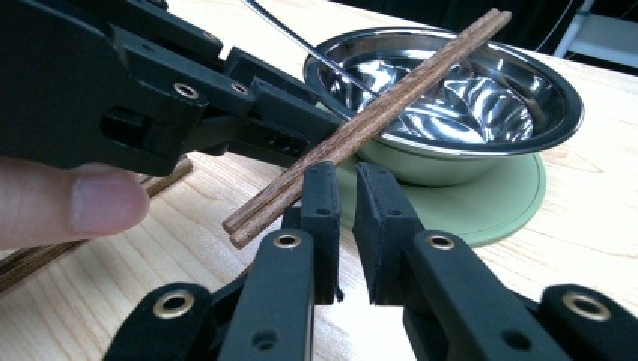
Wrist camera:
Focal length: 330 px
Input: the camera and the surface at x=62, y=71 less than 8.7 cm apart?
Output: Yes.
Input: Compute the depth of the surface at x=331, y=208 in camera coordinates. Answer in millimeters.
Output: 75 mm.
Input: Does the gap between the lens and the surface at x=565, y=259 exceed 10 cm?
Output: Yes.
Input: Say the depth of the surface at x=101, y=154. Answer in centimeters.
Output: 6 cm.
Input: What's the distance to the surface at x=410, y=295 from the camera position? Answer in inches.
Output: 3 in.
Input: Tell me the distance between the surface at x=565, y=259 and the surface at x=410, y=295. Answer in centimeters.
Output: 12 cm.
